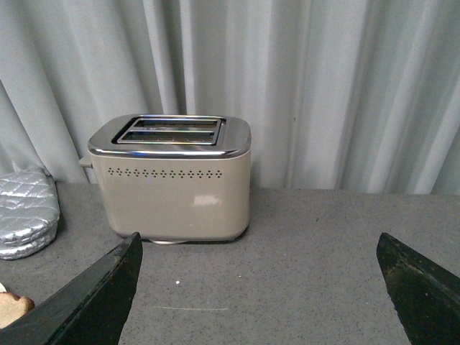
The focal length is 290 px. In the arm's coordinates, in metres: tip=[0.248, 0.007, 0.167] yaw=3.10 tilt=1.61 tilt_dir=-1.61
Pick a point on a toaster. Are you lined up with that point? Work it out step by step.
Toaster: at (172, 179)
Going straight down, the gripper lands: below the picture
Offset right in the picture: about -0.099 m
Offset up in the picture: about 0.292 m
Picture right, in the arm's axes = (cos(yaw), sin(yaw)) = (cos(3.10), sin(3.10)) = (-0.999, 0.042)
Picture up, in the arm's axes = (-sin(yaw), cos(yaw)) = (-0.042, -0.999)
Move = offset right * picture right + offset up * picture up = -0.099 * (-0.999, 0.042) + 0.292 * (-0.042, -0.999) = (0.087, -0.296) m
New position = tip + move = (0.248, 0.007) + (0.087, -0.296) = (0.335, -0.289) m
Distance to move = sqrt(0.087^2 + (-0.296)^2) = 0.309 m
Lined up (within 0.02 m)? 0.309 >= 0.02, so no
